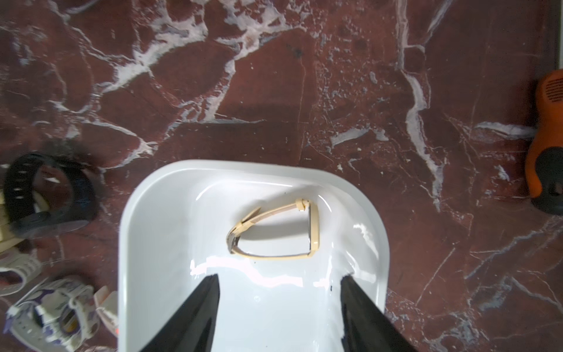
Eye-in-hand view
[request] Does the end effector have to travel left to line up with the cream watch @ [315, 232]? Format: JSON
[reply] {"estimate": false}
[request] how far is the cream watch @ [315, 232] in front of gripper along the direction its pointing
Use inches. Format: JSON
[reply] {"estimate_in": 2.0}
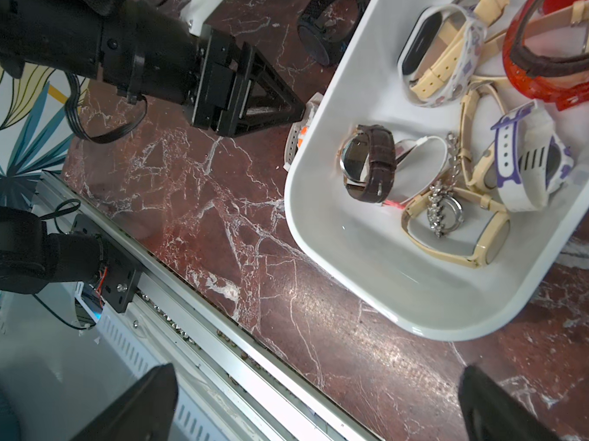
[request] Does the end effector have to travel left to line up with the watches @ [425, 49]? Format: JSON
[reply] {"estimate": false}
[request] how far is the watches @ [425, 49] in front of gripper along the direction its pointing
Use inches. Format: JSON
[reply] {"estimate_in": 7.7}
